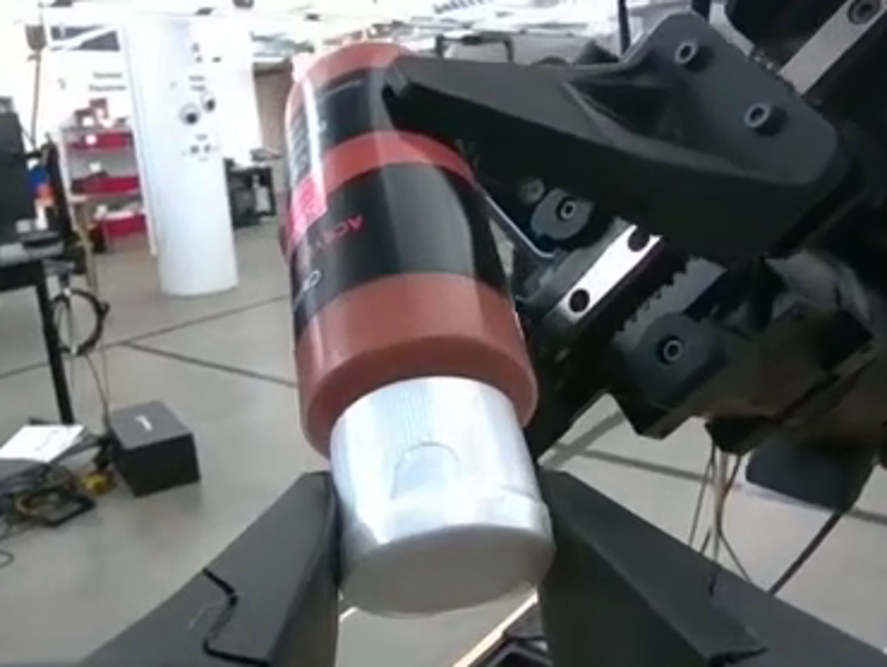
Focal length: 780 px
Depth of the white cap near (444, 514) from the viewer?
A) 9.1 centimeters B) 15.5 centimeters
A) 9.1 centimeters
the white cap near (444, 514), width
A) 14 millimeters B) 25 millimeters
B) 25 millimeters
